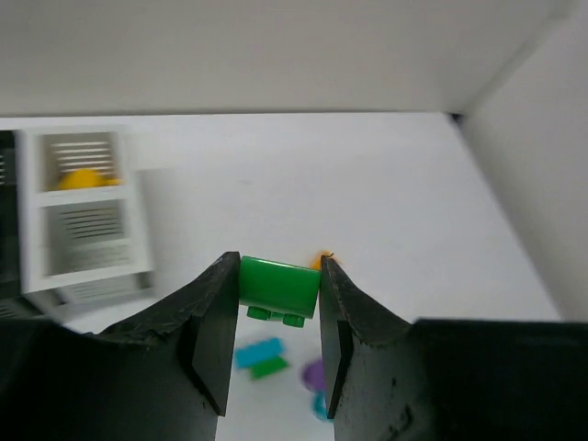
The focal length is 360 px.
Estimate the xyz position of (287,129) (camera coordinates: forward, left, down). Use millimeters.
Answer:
(660, 13, -173)

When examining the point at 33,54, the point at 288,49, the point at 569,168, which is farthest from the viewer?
the point at 569,168

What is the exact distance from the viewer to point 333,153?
66.4 cm

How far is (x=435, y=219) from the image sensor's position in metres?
0.662

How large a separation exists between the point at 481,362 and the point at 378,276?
1.835ft

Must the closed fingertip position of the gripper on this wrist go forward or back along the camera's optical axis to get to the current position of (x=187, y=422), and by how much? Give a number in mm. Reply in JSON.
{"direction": "back", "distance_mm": 71}

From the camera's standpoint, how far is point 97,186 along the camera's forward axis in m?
0.377

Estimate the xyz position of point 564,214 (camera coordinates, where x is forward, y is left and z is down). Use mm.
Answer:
(702, -532, -18)

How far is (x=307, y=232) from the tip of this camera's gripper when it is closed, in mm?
425

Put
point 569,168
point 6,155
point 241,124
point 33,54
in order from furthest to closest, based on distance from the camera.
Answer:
point 569,168 → point 241,124 → point 33,54 → point 6,155

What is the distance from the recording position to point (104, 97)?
0.537m

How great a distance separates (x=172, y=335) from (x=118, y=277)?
0.318 meters

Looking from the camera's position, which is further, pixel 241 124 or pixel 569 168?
pixel 569 168

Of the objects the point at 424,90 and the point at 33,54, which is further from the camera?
the point at 424,90

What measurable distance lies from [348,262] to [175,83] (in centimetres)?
38.2

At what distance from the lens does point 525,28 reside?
620mm

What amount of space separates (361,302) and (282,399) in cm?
41.4

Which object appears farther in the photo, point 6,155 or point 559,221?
point 559,221

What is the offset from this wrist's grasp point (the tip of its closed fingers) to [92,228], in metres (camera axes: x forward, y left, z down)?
(0.259, 0.224, -0.011)

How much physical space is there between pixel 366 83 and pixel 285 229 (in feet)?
1.019

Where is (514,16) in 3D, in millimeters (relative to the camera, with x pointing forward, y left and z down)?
(587, -362, -342)

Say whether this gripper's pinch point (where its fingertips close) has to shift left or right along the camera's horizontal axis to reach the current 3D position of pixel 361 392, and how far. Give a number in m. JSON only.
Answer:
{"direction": "right", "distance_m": 0.017}

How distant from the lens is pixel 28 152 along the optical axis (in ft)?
1.212

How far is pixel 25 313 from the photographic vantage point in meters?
0.374

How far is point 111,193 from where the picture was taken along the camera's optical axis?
0.375 m

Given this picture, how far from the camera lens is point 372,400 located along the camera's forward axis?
58 millimetres

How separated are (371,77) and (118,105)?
1.399 feet
